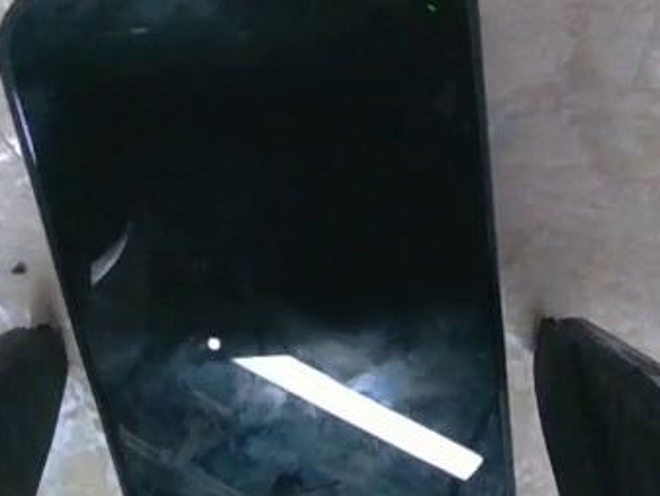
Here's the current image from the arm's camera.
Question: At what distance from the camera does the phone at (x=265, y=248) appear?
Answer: 140 millimetres

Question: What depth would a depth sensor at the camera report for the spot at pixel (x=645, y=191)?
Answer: 142 millimetres

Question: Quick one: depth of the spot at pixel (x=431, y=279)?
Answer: 143 millimetres

